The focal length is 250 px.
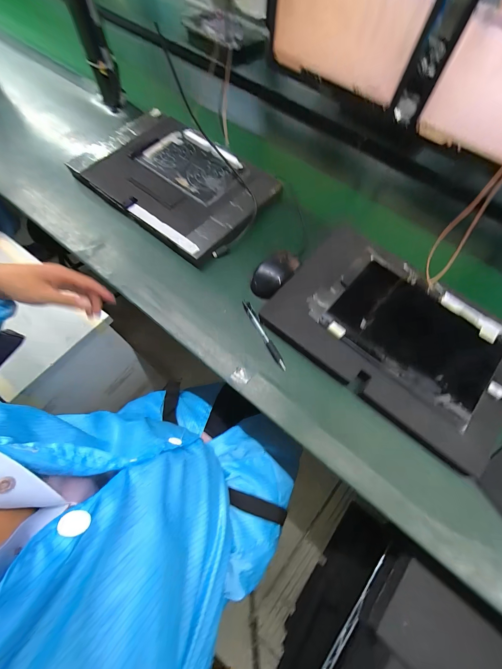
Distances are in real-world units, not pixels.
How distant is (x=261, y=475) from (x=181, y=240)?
1.535 ft

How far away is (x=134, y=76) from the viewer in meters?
0.850

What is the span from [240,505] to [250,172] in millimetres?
646

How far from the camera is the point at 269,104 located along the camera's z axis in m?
0.724

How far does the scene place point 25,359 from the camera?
1.601 ft

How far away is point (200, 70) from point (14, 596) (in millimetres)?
1089

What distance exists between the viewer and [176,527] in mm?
279

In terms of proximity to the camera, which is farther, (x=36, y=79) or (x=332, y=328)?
(x=36, y=79)

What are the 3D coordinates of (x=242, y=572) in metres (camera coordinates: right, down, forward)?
(-0.012, 0.395, 0.402)

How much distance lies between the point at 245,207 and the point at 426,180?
1.639ft

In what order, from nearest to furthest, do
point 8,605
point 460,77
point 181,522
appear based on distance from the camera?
point 8,605 → point 181,522 → point 460,77

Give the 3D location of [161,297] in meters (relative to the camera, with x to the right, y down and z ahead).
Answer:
(-0.153, -0.061, 0.449)

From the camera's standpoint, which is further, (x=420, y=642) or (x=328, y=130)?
(x=328, y=130)

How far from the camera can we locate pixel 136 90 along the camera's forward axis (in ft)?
2.910

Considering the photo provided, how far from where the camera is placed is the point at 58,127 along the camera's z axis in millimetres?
701

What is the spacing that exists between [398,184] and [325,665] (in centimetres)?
101.1

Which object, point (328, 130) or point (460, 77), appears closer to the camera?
point (460, 77)

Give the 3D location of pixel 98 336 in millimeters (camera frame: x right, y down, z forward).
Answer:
(-350, 9, 601)

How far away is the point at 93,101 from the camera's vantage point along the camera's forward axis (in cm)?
66.2

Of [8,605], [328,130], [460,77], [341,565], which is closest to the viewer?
[8,605]

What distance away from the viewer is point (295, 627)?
2.105 ft

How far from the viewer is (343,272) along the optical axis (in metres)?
0.463

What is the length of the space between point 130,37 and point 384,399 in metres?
1.247
